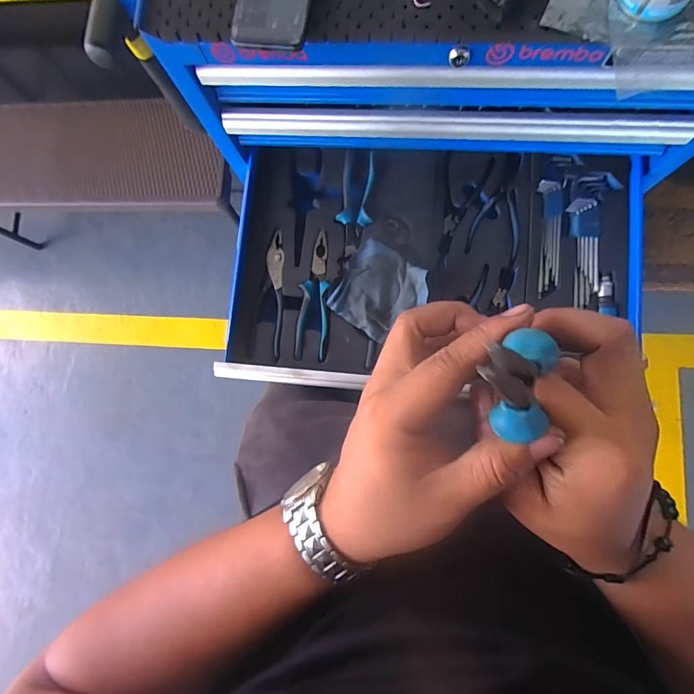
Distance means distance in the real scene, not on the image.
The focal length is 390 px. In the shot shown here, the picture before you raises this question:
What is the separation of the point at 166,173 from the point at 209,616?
41.50 inches

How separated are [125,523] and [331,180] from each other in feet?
4.793

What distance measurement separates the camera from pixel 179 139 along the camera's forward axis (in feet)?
3.166

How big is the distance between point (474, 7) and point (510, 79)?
0.078 meters

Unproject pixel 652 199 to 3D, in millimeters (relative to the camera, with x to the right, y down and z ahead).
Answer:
(1007, -487, 1286)

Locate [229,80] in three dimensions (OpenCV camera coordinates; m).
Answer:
(-0.141, -0.319, 0.467)

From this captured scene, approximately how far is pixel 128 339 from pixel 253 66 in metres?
1.203

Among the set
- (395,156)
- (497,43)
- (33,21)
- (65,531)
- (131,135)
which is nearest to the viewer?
(497,43)

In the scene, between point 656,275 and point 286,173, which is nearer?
point 286,173

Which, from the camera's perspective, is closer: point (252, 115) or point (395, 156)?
point (252, 115)

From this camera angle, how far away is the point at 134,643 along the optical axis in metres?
0.234

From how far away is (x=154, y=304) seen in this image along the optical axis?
1.420 metres

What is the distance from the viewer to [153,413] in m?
1.379

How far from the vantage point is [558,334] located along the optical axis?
186 mm

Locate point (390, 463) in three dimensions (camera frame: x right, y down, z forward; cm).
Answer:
(2.1, 5.5, 18.6)

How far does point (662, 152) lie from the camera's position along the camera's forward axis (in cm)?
53.8

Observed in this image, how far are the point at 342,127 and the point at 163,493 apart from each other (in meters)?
1.384

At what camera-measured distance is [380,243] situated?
60.4 cm

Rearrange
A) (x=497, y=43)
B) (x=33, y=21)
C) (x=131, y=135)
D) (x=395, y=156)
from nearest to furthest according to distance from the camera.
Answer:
(x=497, y=43), (x=395, y=156), (x=131, y=135), (x=33, y=21)

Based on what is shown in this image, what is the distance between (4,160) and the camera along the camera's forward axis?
1041 mm

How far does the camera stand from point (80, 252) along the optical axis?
1.447 m

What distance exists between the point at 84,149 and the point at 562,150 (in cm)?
112.6

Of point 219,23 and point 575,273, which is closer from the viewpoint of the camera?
point 219,23
